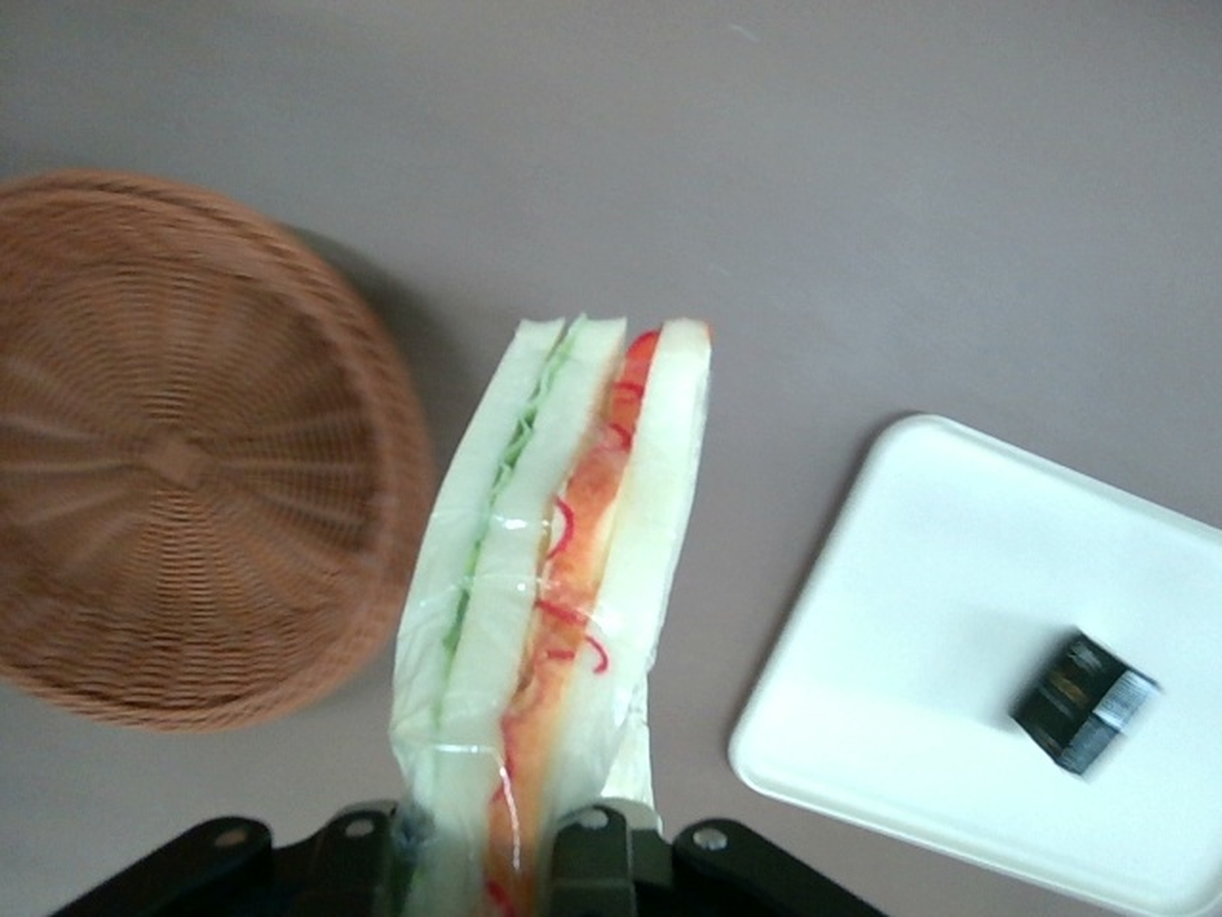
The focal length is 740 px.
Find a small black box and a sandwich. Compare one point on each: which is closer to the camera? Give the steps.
Small black box: at (1085, 702), depth ≈ 43.9 cm
Sandwich: at (554, 593), depth ≈ 12.7 cm
Compare the depths: 12.7 < 43.9
Answer: sandwich
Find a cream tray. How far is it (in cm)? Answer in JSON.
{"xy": [917, 631], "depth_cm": 46.8}
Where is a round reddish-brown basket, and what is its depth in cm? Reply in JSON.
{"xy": [182, 449], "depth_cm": 41.0}
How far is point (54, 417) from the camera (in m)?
0.402
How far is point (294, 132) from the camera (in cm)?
38.4
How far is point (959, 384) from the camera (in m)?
0.431
